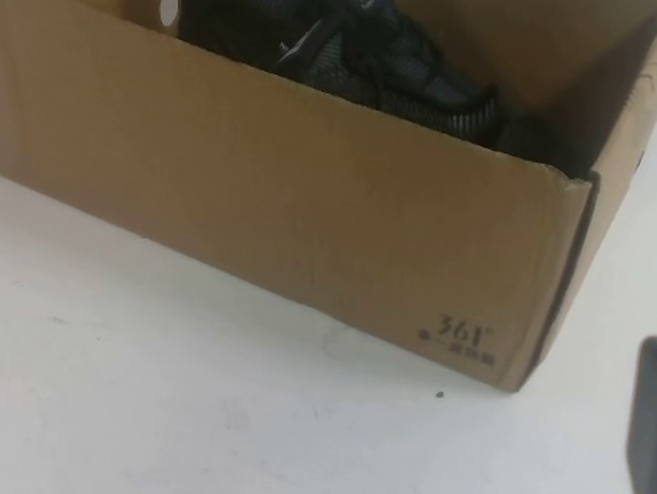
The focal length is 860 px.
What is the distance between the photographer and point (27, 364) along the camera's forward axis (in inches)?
14.94

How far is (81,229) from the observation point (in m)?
0.447

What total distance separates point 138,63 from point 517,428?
23.0cm

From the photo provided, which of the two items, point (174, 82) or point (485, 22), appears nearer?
point (174, 82)

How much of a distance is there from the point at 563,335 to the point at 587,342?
12 millimetres

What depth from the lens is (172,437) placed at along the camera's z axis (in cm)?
35.7

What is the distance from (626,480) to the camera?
35.8 cm

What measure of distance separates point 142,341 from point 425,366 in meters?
0.129

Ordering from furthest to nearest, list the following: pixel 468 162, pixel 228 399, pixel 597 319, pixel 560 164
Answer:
pixel 560 164, pixel 597 319, pixel 228 399, pixel 468 162

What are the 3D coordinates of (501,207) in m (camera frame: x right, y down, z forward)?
(0.066, -0.015, 0.328)

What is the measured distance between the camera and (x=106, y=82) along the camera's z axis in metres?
0.402

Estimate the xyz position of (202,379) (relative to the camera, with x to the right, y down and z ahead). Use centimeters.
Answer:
(-5.5, 5.8, 38.0)

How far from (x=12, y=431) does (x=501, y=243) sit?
0.684 feet

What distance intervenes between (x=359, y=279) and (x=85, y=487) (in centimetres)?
14.1

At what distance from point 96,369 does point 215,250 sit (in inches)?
3.24

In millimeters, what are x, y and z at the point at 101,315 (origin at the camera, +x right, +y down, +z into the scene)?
(-104, 31, 404)

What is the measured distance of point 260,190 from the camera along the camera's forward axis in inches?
15.19

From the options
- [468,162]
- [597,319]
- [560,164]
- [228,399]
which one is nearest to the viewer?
[468,162]

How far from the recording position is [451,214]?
1.118 feet

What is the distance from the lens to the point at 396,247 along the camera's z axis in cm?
36.6

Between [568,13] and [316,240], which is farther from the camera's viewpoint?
[568,13]

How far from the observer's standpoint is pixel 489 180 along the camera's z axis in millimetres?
322

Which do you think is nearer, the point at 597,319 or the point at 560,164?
the point at 597,319
